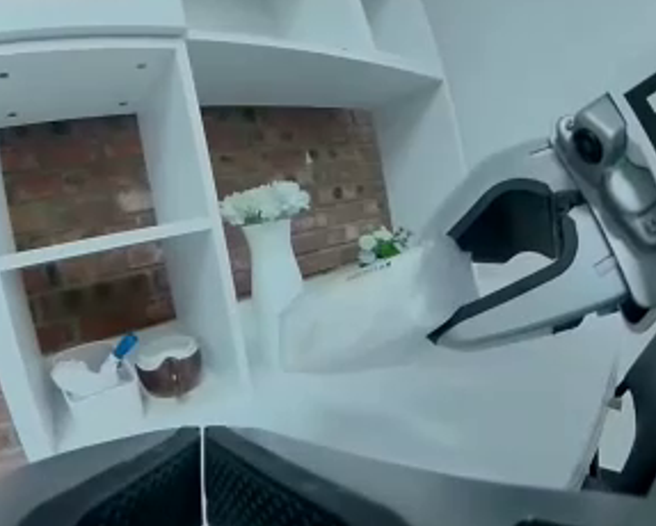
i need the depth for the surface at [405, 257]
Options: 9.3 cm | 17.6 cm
17.6 cm
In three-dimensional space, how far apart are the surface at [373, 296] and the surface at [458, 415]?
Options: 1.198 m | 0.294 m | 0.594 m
0.294 m
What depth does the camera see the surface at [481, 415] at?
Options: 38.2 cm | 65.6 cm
38.2 cm
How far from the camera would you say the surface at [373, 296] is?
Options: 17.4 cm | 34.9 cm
17.4 cm
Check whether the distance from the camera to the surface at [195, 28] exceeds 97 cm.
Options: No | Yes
No
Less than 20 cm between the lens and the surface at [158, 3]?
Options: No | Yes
No
